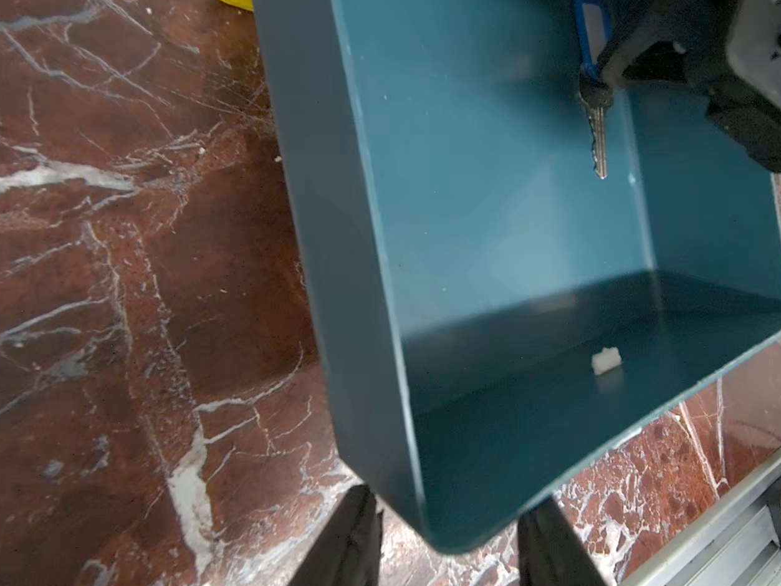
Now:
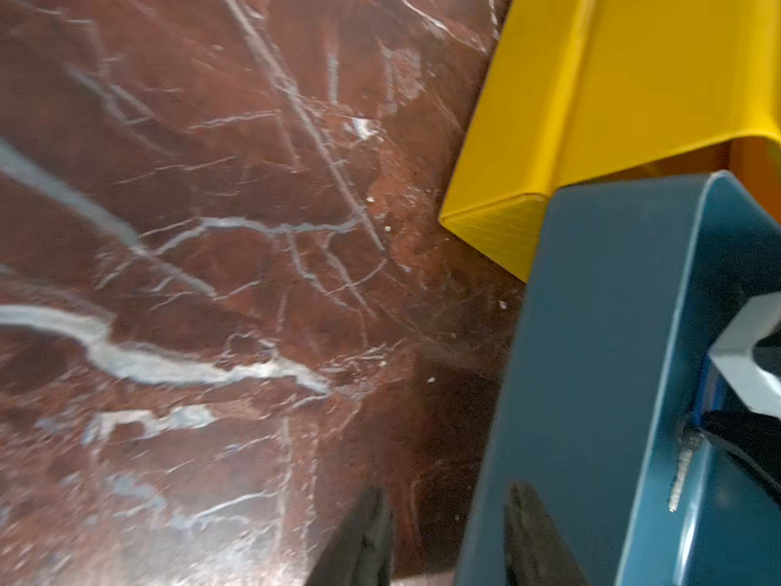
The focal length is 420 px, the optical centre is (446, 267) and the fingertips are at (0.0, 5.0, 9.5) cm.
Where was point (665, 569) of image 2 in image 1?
[627, 253]
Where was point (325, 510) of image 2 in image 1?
[183, 306]
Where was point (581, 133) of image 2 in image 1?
out of view
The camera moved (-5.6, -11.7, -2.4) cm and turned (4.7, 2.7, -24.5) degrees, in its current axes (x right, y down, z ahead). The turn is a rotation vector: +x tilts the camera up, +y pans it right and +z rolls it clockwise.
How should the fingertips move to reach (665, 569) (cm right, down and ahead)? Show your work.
Same point in image 1: (627, 253)
Lens distortion: small, but non-square pixels can throw off triangulation
Depth ≈ 24.2 cm
Right of the camera ≈ 12.7 cm
Down from the camera ≈ 16.4 cm
From the fingertips = (right, down, depth) - fingertips = (12.7, 16.4, 24.2) - (0.0, 5.0, 9.5) = (12.7, 11.4, 14.7) cm
Is that point where the fingertips would close? no
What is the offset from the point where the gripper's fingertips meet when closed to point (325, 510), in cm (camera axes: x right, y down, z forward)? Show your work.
Same point in image 1: (183, 306)
Lens distortion: small
With the camera's turn undone = (183, 306) rotated by (-4.7, -2.7, 24.5) degrees = (156, 221)
Parallax in y = 221 - 510 = -289 px
Pixels from centre = 221 - 267 = -46 px
Depth = (focal length * move down - pixels from centre * move ahead) / parallax = (420 * (-11.7) - (-46) * (-2.4)) / (-289) = (-4914 - 110.4) / (-289) = -5024.4 / (-289) = 17.4 cm
Right of the camera ≈ -5.0 cm
Down from the camera ≈ 9.4 cm
From the fingertips = (right, down, depth) - fingertips = (-5.0, 9.4, 17.4) - (0.0, 5.0, 9.5) = (-5.0, 4.4, 7.9) cm
Is that point where the fingertips would close? no
